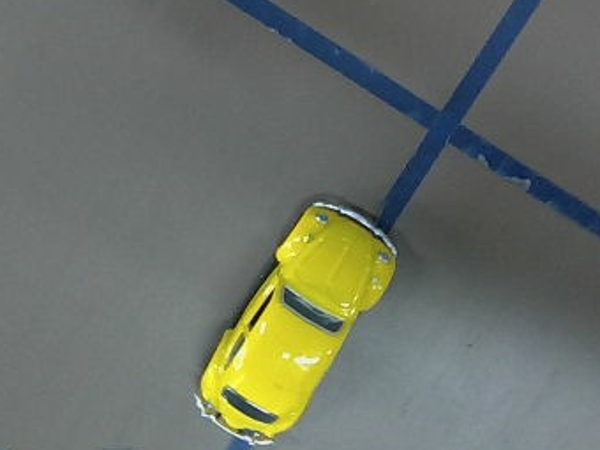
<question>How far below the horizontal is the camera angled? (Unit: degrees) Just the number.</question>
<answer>78</answer>
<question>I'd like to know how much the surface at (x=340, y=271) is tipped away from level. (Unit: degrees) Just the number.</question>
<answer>21</answer>
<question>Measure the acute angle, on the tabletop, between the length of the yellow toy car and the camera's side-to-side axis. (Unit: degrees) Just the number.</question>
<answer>56</answer>
